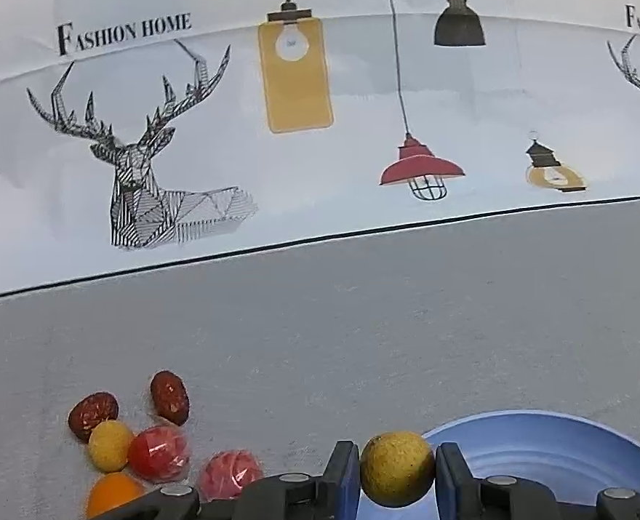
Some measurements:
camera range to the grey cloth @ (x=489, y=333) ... 13.6in.
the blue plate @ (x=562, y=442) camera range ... 10.1in.
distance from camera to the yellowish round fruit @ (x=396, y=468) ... 5.1in.
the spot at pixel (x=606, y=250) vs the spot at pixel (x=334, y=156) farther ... The spot at pixel (x=334, y=156).
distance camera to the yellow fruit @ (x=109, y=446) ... 10.3in.
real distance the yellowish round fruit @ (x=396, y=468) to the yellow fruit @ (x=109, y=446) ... 7.6in.
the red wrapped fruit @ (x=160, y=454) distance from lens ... 9.9in.
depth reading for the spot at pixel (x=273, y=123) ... 18.9in.
